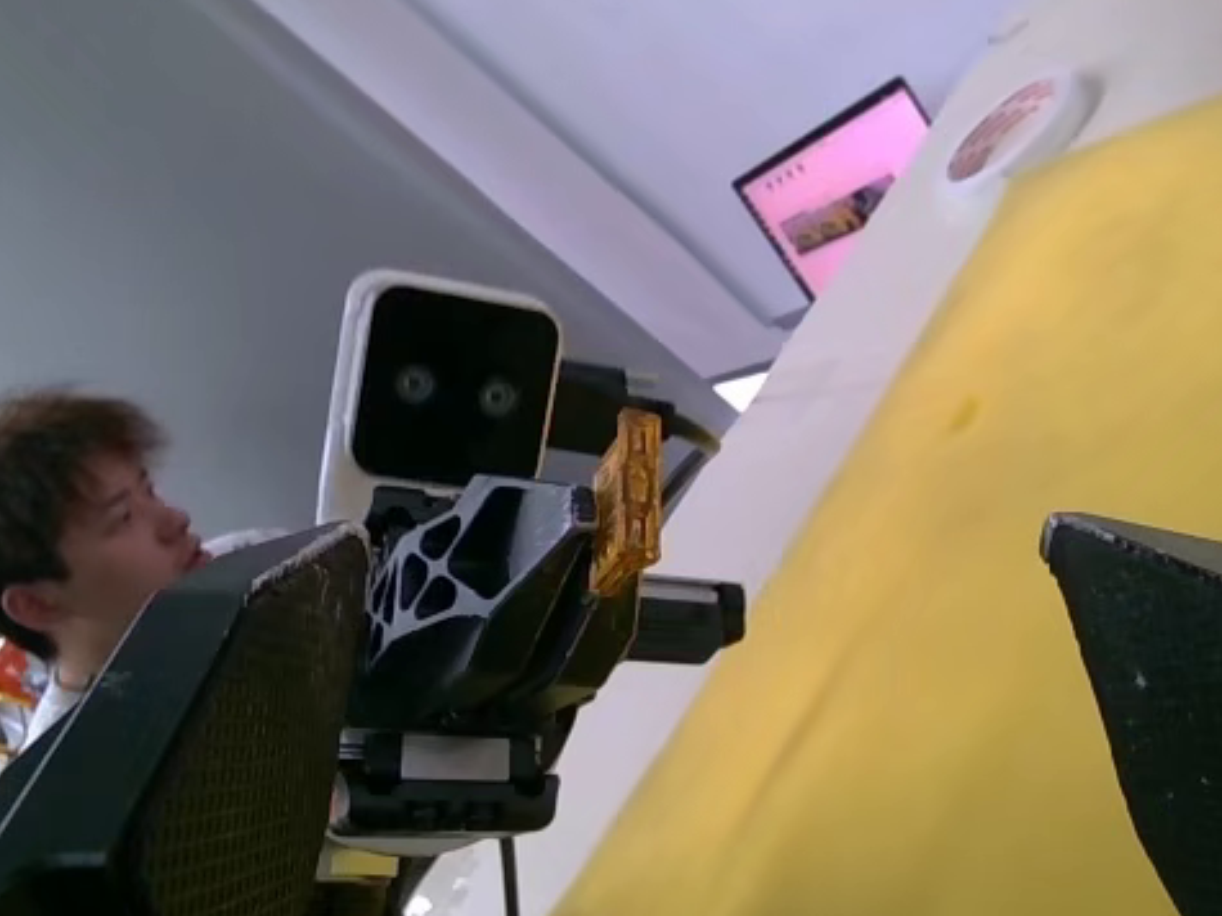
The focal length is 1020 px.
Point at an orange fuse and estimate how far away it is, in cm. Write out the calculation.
Location: (631, 505)
Edge pixels: (626, 583), (631, 408)
Size in the image = sqrt((631 - 626)^2 + (583 - 408)^2) = 175 px
True size: about 2.2 cm
Depth = focal length * true size / size in the image = 1020 * 2.2 / 175 = 12.8 cm
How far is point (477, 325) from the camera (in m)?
0.211
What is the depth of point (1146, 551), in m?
0.086
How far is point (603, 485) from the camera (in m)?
0.128
